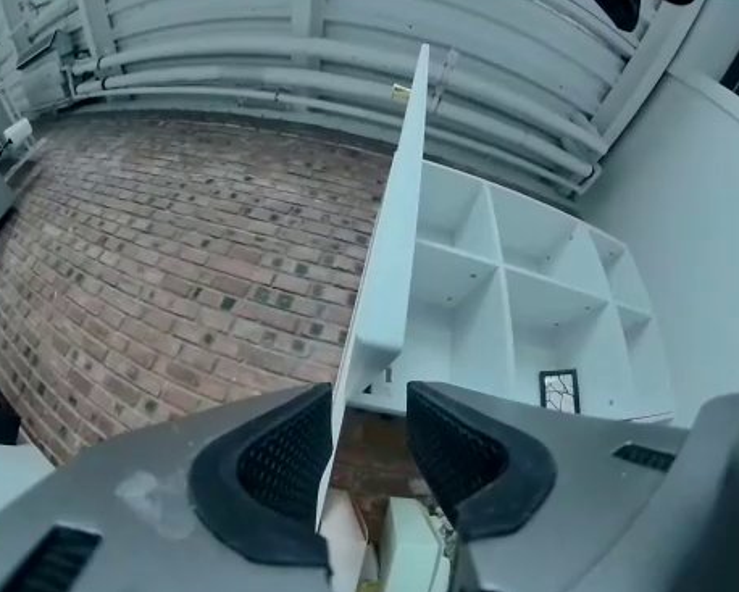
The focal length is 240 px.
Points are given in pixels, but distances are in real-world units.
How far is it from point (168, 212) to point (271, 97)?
81.0 centimetres

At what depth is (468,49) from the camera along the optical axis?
0.891m

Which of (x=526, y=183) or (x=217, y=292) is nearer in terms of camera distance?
(x=217, y=292)

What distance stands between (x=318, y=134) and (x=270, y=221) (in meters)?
0.675

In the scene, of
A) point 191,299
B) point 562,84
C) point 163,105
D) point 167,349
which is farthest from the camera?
point 163,105

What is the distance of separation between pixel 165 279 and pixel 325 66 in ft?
4.837

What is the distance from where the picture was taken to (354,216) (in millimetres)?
883

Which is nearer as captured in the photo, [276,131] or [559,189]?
[276,131]

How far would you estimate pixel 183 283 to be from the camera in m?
0.649

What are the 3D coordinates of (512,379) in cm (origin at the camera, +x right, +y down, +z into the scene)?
(24.8, 15.2, 38.9)

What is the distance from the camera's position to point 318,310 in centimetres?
70.2

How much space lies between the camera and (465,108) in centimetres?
92.2

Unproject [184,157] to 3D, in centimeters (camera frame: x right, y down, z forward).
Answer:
(-88.9, -63.8, 87.8)

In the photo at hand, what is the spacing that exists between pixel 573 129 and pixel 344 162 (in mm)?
1174

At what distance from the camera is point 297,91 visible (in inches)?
40.36

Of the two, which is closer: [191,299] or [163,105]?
[191,299]

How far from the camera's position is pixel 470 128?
1.034 metres

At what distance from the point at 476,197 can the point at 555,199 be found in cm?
113.4

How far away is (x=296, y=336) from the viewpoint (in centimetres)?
65.8

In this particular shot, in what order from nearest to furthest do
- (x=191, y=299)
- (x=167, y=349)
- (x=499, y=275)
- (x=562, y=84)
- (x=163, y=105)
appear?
(x=499, y=275) → (x=167, y=349) → (x=191, y=299) → (x=562, y=84) → (x=163, y=105)

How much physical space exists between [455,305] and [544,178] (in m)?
1.384

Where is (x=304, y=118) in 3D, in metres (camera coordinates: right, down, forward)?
(-0.383, -1.018, 1.160)

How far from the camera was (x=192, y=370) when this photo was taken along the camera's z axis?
22.00 inches
